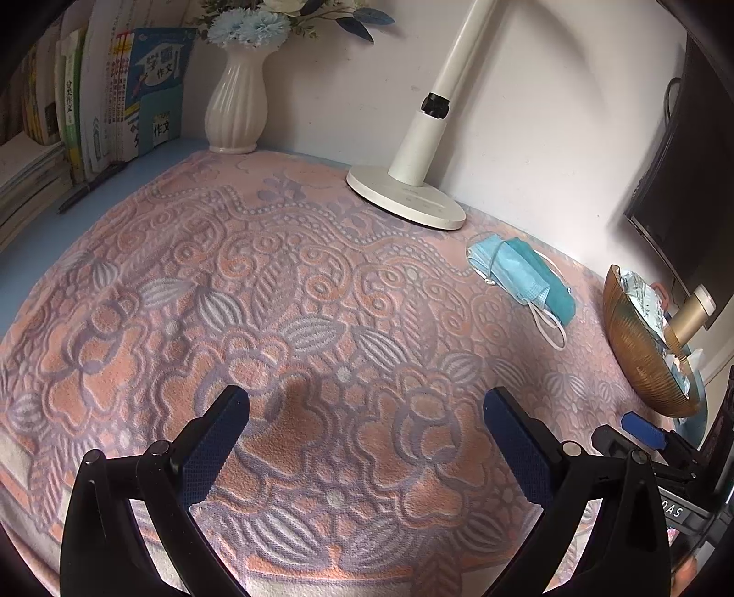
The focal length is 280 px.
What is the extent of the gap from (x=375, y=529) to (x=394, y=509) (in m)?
0.014

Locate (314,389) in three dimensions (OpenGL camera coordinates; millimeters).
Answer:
(-25, -41, -136)

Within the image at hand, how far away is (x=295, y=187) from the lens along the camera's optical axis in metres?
0.266

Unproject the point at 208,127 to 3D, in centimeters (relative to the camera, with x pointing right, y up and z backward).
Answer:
(-21.1, 24.4, -28.3)

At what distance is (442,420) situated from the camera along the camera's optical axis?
0.145 meters

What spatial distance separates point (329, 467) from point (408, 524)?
0.047 meters

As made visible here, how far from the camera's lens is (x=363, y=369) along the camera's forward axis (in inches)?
6.00

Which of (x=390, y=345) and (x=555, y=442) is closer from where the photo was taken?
(x=555, y=442)

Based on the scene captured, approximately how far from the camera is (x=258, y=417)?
117mm

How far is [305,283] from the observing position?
18.2 cm

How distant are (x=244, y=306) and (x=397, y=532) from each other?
14.5 cm

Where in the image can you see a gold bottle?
(692, 316)

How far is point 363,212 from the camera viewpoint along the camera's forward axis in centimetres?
26.9

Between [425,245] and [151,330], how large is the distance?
9.39 inches

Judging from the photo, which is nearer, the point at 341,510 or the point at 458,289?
the point at 341,510

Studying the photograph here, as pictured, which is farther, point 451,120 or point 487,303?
point 451,120

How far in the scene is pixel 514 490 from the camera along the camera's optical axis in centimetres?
12.2

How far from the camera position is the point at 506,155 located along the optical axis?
1.192 feet

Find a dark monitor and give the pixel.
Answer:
[678, 183]
